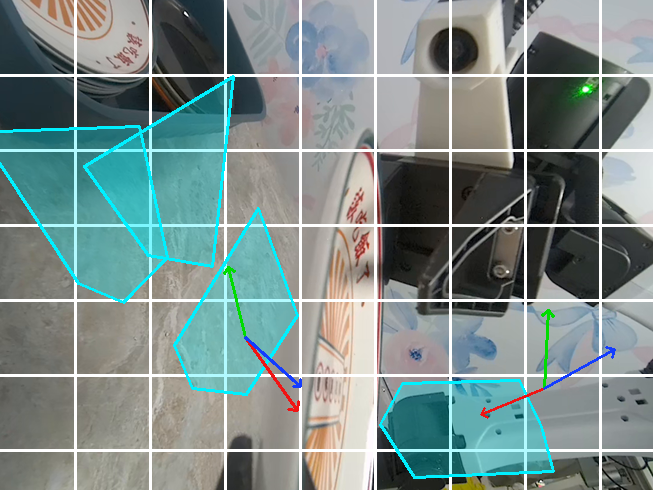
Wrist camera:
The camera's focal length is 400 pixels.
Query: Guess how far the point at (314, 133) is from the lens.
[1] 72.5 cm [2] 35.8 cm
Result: [1] 72.5 cm
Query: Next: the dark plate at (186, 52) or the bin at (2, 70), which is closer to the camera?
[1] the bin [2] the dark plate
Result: [1] the bin
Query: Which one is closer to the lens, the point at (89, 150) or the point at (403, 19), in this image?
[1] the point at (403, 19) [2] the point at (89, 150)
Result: [2] the point at (89, 150)
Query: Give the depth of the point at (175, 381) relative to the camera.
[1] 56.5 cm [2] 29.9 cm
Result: [2] 29.9 cm
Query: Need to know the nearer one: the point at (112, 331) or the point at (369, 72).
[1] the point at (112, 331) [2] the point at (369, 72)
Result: [1] the point at (112, 331)
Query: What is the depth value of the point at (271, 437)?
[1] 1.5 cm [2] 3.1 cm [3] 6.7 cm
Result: [3] 6.7 cm
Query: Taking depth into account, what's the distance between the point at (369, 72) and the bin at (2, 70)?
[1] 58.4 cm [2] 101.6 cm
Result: [1] 58.4 cm
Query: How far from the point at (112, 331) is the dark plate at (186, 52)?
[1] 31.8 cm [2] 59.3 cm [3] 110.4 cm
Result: [1] 31.8 cm
